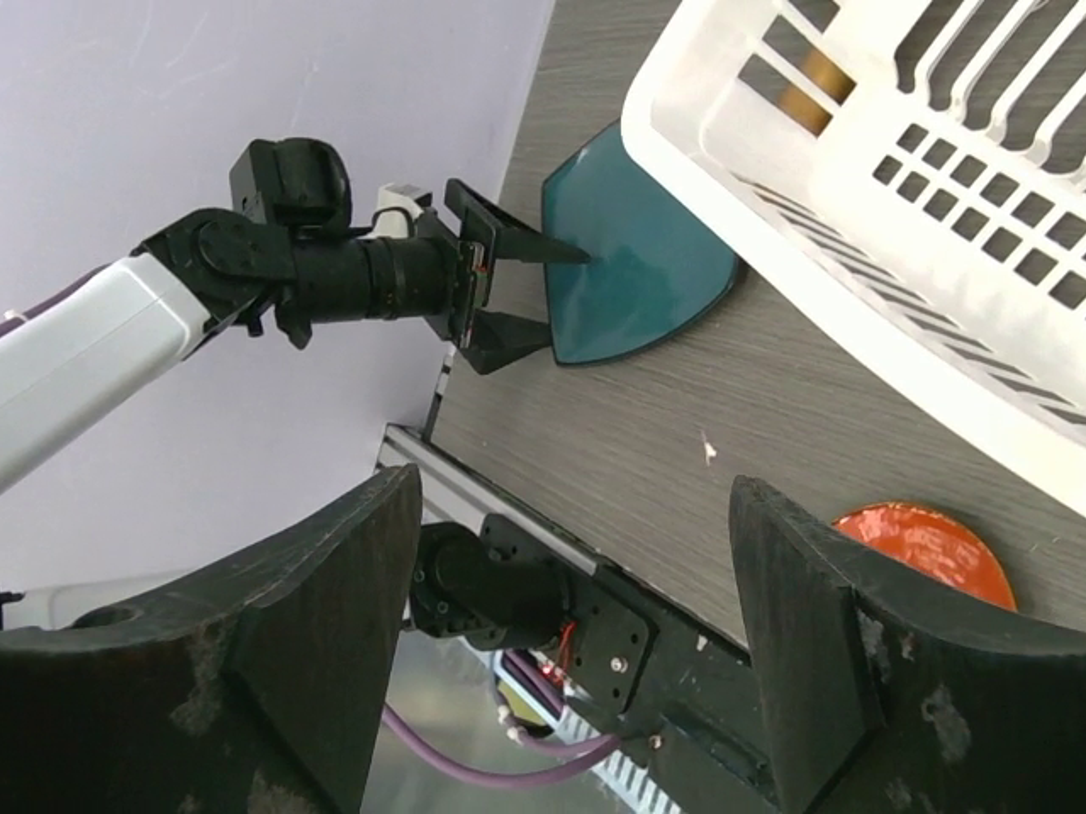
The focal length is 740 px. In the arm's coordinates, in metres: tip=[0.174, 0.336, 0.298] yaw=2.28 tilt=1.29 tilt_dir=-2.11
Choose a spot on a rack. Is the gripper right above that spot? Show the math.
Rack: pixel (879, 323)
Going straight down, the gripper lands at: (1032, 558)
Error right in the picture ≈ 0.009 m (as if seen from straight overhead; perspective puts the point's pixel left of the landing spot)
Error up in the picture ≈ 0.070 m
Picture right, in the arm's axes = (cos(yaw), sin(yaw)) = (cos(2.28), sin(2.28)) = (-0.651, 0.759)
Picture up, in the arm's axes = (-sin(yaw), cos(yaw)) = (-0.759, -0.651)
Move = error right × picture right + error up × picture up = 0.009 × (-0.651, 0.759) + 0.070 × (-0.759, -0.651) = (-0.059, -0.039) m
Goal = tip + move = (0.174, 0.336) + (-0.059, -0.039) = (0.115, 0.297) m
Length of the move = √((-0.059)² + (-0.039)²) = 0.071 m
Lined up (within 0.02 m)? 0.071 ≥ 0.02, so no
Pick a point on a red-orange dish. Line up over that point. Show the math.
Red-orange dish: pixel (922, 543)
Going straight down, the gripper lands at: (1032, 558)
Error right in the picture ≈ -0.042 m
Error up in the picture ≈ 0.008 m
Picture right, in the arm's axes = (cos(yaw), sin(yaw)) = (cos(2.28), sin(2.28)) = (-0.651, 0.759)
Picture up, in the arm's axes = (-sin(yaw), cos(yaw)) = (-0.759, -0.651)
Move = error right × picture right + error up × picture up = -0.042 × (-0.651, 0.759) + 0.008 × (-0.759, -0.651) = (0.021, -0.037) m
Goal = tip + move = (0.174, 0.336) + (0.021, -0.037) = (0.195, 0.299) m
Length of the move = √(0.021² + (-0.037)²) = 0.043 m
Lined up to begin with (within 0.02 m)? 0.043 ≥ 0.02, so no
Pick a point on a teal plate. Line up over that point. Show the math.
Teal plate: pixel (633, 255)
Going straight down, the gripper lands at: (1032, 558)
Error right in the picture ≈ -0.220 m
Error up in the picture ≈ 0.224 m
Picture right, in the arm's axes = (cos(yaw), sin(yaw)) = (cos(2.28), sin(2.28)) = (-0.651, 0.759)
Picture up, in the arm's axes = (-sin(yaw), cos(yaw)) = (-0.759, -0.651)
Move = error right × picture right + error up × picture up = -0.220 × (-0.651, 0.759) + 0.224 × (-0.759, -0.651) = (-0.027, -0.313) m
Goal = tip + move = (0.174, 0.336) + (-0.027, -0.313) = (0.147, 0.023) m
Length of the move = √((-0.027)² + (-0.313)²) = 0.314 m
Lined up to begin with (within 0.02 m)? 0.314 ≥ 0.02, so no
